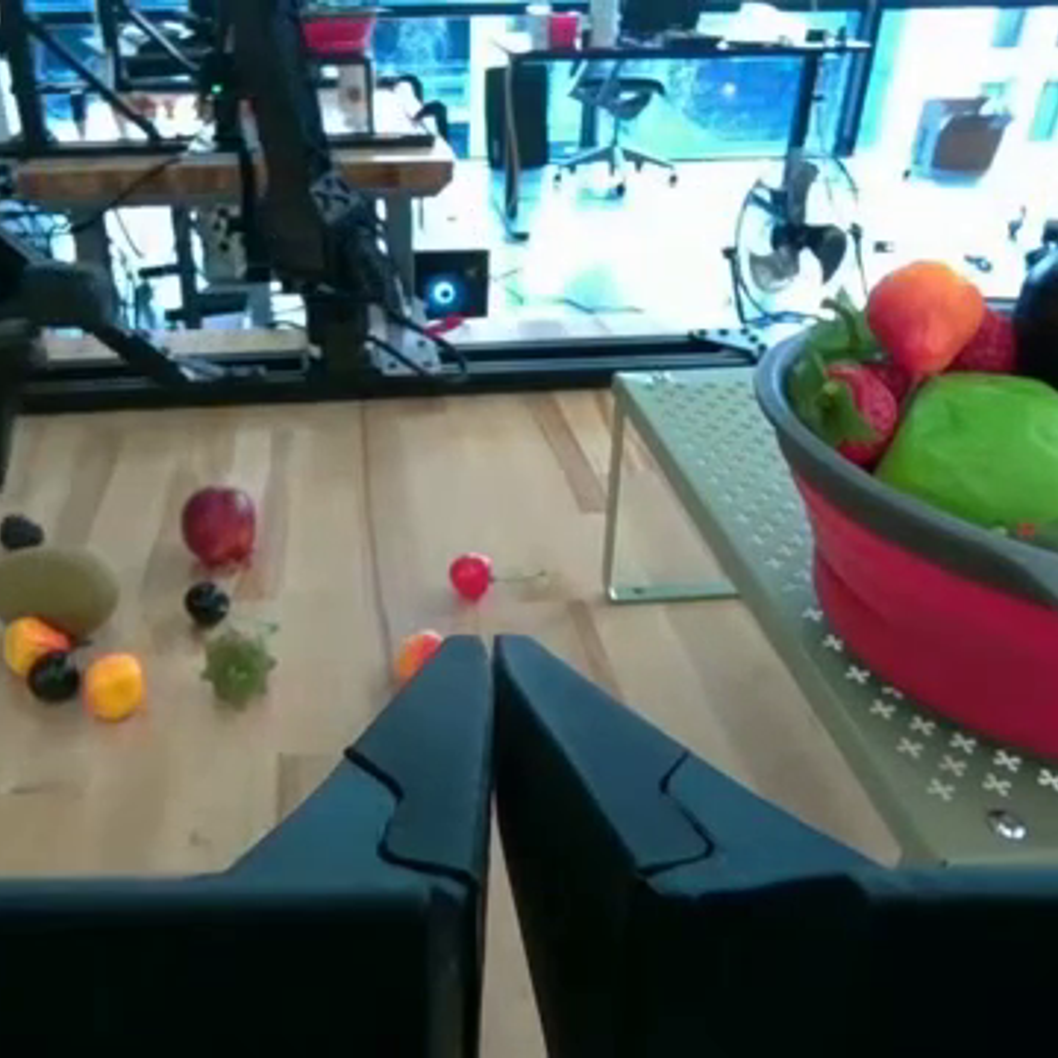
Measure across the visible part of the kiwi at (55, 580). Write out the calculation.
Physical size ≈ 3.9 cm
Endpoints: (46, 620), (63, 548)
Apparent size = √((63 - 46)² + (620 - 548)²) = 74 px
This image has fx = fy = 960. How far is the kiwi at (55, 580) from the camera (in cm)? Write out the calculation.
Distance from the camera = focal length × physical size / apparent size = 960 × 3.9 / 74 = 50.6 cm
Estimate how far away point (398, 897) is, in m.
0.036
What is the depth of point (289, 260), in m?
0.739
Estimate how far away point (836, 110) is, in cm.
353.8
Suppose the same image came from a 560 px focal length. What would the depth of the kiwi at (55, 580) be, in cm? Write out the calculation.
Distance from the camera = focal length × physical size / apparent size = 560 × 3.9 / 74 = 29.5 cm
